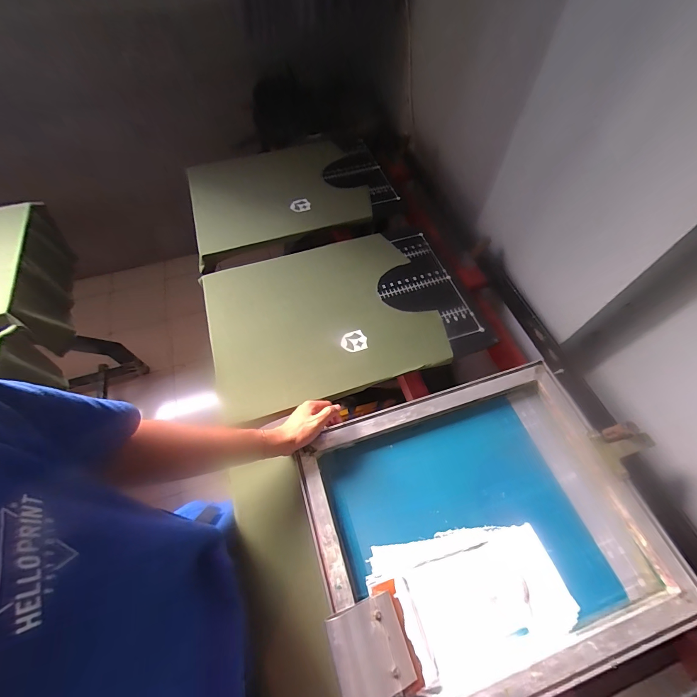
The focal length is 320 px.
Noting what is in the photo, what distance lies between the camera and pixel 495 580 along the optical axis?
0.483m

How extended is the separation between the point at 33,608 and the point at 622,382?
0.865 metres

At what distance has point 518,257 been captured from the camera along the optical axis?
2.385 feet

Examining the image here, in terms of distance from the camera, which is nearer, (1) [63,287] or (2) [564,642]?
(2) [564,642]

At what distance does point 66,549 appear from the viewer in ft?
0.713

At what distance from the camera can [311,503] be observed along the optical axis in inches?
20.46

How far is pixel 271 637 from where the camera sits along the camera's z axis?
461 mm

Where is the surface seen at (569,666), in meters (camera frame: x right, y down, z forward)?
(0.286, 0.413, 0.417)

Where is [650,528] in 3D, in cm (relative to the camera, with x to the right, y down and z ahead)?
(47.1, 28.0, 50.1)

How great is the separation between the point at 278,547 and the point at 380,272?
0.598m

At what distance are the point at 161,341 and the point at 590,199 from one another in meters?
1.716

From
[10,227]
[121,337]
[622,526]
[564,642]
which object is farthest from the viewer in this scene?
[121,337]

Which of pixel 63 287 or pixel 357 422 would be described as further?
pixel 63 287

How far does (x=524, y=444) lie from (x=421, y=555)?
0.892 feet

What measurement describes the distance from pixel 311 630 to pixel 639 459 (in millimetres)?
668

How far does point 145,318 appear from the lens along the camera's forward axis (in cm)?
168.3

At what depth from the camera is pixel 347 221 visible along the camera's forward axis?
866 millimetres

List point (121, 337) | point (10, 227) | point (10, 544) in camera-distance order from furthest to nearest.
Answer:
1. point (121, 337)
2. point (10, 227)
3. point (10, 544)

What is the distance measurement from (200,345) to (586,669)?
162.5 centimetres

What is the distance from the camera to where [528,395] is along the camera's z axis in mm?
621

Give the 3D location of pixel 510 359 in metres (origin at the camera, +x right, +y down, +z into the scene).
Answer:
(0.401, 0.026, 0.795)

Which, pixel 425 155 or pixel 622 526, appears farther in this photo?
pixel 425 155

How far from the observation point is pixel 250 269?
2.611 feet
